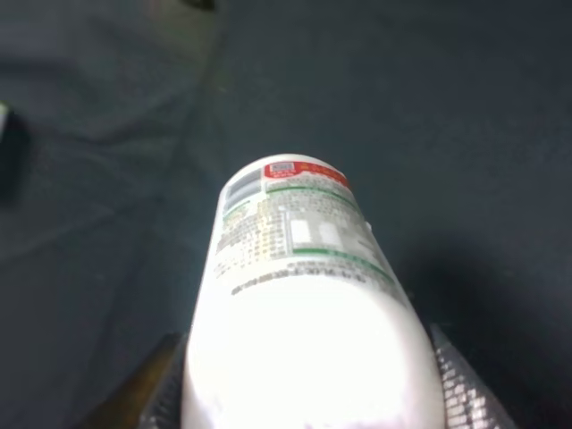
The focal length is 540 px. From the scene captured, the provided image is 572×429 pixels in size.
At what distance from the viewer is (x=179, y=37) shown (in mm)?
342

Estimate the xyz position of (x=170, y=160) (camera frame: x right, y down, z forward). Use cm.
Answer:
(-7.4, -3.8, 35.2)

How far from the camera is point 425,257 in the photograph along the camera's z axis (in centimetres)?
33.6

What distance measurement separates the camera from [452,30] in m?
0.320

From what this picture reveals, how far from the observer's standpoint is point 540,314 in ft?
1.081

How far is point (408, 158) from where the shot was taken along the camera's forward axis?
1.086ft

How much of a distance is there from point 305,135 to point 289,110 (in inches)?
0.73

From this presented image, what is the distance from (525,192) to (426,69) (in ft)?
0.309

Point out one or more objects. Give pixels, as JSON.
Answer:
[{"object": "bottle", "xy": [299, 294]}]

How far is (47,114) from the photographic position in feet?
1.183

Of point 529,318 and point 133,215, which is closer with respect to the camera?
point 529,318

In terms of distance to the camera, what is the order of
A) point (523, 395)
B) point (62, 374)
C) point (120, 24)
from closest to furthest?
point (523, 395) < point (120, 24) < point (62, 374)

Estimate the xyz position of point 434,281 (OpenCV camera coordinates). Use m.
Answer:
(0.094, 0.039, 0.336)

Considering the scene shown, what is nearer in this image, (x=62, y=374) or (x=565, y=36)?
(x=565, y=36)

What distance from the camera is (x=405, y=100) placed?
1.076 feet

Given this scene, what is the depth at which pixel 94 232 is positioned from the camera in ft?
1.202

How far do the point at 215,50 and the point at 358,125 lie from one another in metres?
0.101

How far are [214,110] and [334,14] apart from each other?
9.4 cm
